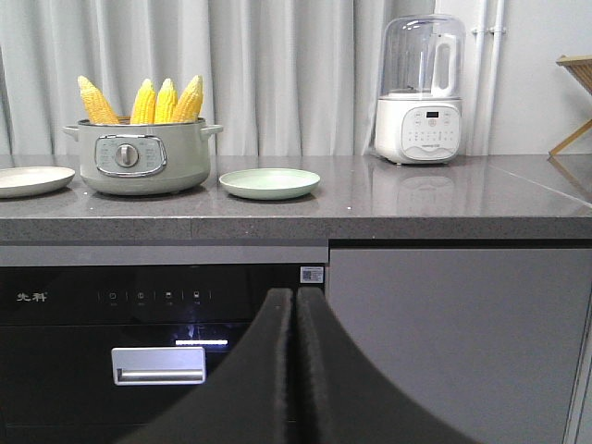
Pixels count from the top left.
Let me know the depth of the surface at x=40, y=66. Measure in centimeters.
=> 130 centimeters
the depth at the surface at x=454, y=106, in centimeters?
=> 113 centimeters
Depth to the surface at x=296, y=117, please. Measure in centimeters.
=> 132 centimeters
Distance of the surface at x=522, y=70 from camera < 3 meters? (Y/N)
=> Y
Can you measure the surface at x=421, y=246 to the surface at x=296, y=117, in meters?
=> 0.67 meters
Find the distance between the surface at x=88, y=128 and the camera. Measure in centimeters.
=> 82 centimeters
